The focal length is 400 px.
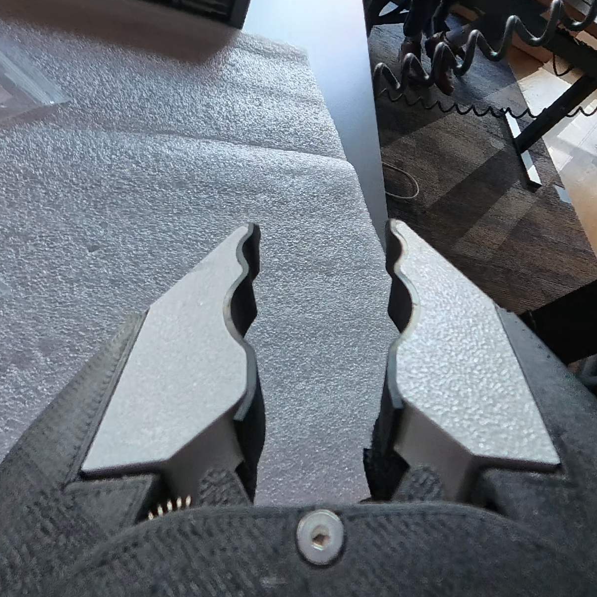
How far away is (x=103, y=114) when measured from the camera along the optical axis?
0.183 m

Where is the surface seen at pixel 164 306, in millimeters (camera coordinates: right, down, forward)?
(-31, 1, 97)

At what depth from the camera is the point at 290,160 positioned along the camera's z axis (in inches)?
8.48

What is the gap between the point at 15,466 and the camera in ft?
0.224

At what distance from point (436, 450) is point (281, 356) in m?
0.101

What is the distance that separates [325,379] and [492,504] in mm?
109

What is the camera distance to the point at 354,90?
0.283 metres

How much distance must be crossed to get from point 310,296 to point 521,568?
0.139m

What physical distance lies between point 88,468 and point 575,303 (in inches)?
23.02

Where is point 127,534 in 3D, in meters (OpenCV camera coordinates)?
(-0.021, 0.029, 0.056)

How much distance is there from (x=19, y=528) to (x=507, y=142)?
2324 millimetres

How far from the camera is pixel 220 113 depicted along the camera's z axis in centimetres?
21.3

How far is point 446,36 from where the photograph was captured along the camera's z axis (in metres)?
1.668

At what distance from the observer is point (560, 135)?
224.1cm

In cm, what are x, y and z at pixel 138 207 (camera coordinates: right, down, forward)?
(-6.7, -3.9, 17.0)

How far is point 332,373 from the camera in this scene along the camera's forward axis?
170 mm

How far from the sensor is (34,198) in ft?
0.508
